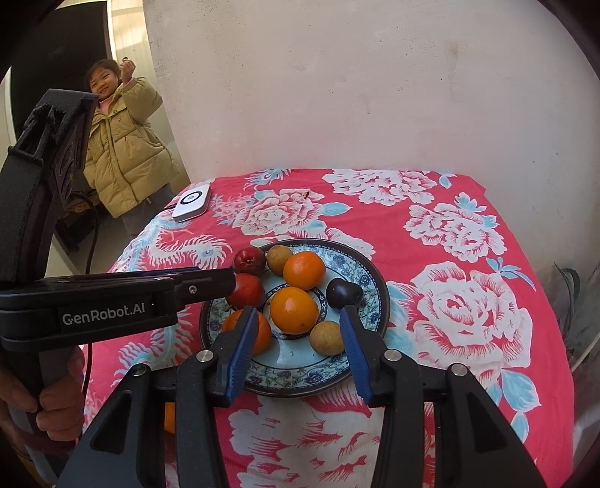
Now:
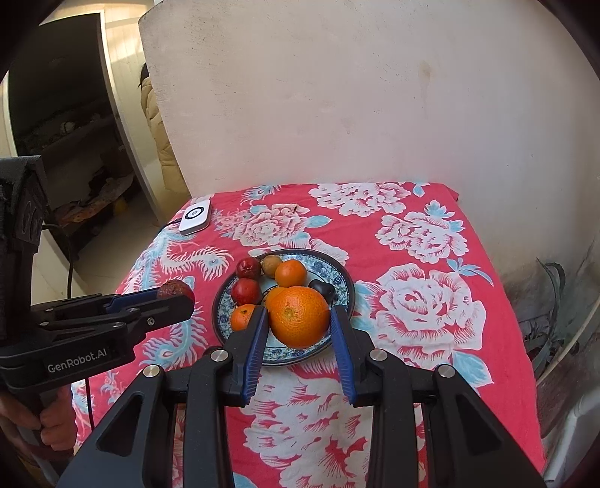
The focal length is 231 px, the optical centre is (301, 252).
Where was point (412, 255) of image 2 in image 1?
[448, 252]
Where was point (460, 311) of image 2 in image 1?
[507, 320]
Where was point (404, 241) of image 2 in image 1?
[437, 235]
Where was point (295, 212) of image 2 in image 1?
[307, 198]
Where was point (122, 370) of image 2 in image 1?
[96, 378]
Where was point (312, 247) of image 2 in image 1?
[329, 237]
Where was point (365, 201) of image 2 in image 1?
[387, 189]
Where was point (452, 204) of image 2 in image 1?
[482, 198]
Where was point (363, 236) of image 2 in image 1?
[389, 228]
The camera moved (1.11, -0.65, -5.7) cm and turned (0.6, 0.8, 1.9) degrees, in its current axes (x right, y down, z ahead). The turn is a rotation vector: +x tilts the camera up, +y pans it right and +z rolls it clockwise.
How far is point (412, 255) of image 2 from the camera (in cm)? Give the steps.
Match in image 1: (448, 252)
Lens distortion: too large to triangulate
Depth ≈ 25.8 cm
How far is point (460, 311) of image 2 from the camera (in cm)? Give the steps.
Match in image 1: (507, 320)
Lens distortion: too large to triangulate
Depth ≈ 18.6 cm
